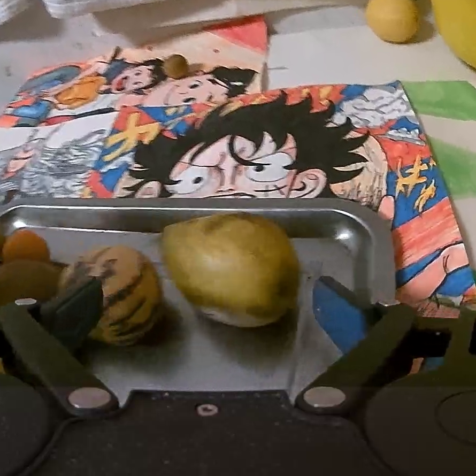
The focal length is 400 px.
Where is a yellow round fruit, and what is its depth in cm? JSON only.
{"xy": [391, 12], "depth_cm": 34.8}
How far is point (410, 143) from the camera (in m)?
0.245
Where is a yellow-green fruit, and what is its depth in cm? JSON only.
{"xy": [234, 265], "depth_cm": 16.5}
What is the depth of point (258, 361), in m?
0.173
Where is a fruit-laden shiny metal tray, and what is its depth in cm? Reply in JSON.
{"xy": [344, 241], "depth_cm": 20.9}
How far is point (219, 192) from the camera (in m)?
0.271
